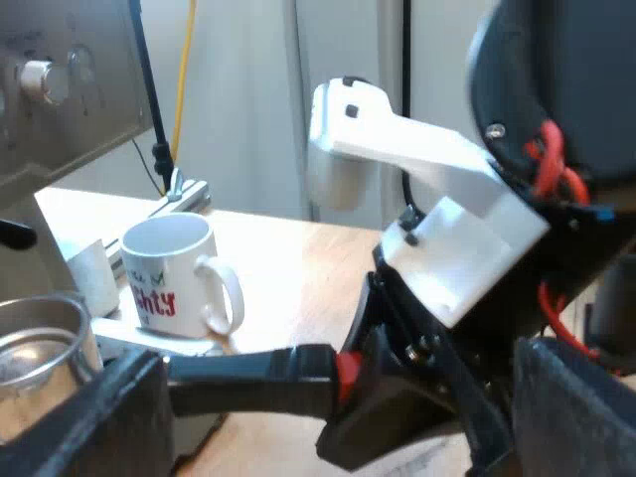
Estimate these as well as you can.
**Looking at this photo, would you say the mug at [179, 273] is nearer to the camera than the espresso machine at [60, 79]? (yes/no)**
no

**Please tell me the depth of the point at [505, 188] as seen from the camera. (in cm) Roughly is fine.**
19 cm from the camera.

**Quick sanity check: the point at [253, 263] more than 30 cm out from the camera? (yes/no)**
yes

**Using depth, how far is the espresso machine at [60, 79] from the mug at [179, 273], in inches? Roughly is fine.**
approx 9 in

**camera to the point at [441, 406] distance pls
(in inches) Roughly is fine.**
The point at [441, 406] sits about 9 in away.

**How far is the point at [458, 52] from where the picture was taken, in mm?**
Roughly 1291 mm.

